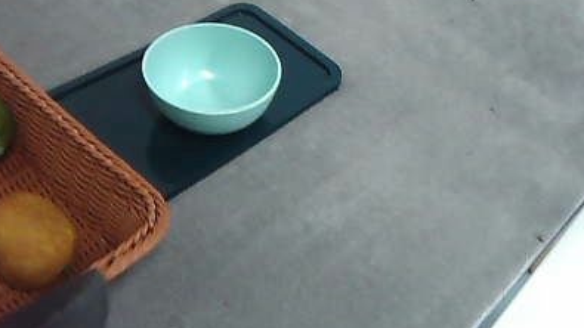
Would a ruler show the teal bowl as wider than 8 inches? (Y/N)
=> N.
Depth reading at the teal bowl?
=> 25.6 inches.
